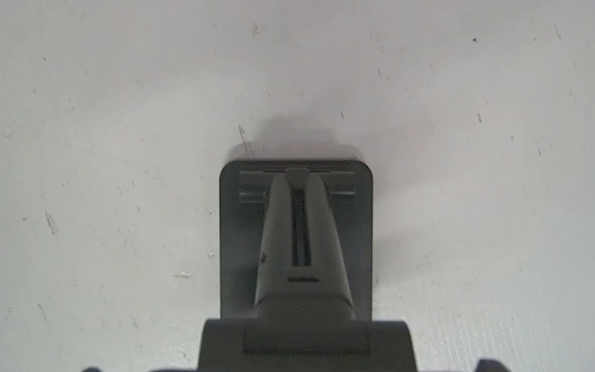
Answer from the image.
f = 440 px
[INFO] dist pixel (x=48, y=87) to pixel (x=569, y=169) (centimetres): 25
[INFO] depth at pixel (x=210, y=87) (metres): 0.20
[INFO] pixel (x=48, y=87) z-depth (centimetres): 19
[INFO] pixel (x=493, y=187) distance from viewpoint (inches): 9
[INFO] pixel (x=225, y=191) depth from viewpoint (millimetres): 201
